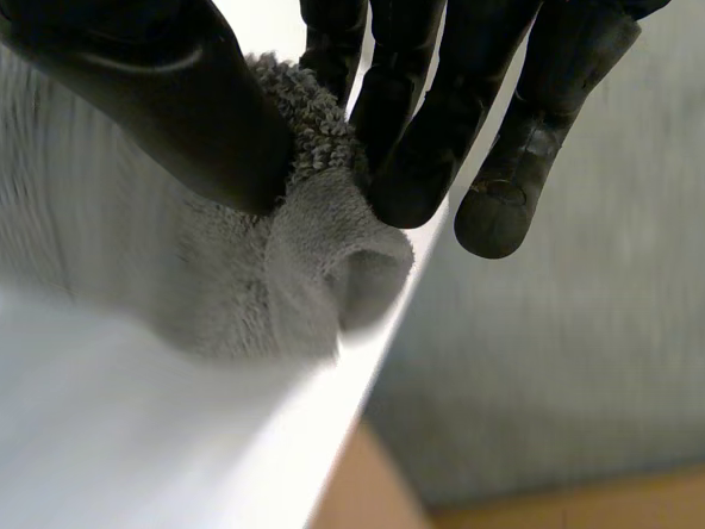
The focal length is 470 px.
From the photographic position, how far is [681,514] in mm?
665

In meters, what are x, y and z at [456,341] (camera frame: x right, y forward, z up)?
(0.165, 0.749, -0.122)

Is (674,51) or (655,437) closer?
(674,51)

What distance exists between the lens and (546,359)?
2.326 ft

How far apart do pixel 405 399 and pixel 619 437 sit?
33.8 cm

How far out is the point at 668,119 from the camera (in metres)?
0.518

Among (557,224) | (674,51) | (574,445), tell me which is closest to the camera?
(674,51)

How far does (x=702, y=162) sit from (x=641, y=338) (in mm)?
245

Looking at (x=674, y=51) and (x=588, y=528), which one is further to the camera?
(x=588, y=528)

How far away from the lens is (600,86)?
0.523 m

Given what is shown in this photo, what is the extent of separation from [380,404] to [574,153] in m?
0.544

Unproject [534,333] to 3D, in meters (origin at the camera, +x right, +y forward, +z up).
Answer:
(0.267, 0.696, -0.101)

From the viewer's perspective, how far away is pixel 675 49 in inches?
19.18

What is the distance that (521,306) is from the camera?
0.684 meters

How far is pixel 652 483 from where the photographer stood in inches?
28.47

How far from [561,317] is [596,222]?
0.489 feet

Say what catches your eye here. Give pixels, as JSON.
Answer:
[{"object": "towel", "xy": [311, 240]}]

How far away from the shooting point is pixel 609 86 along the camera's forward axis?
1.713 feet
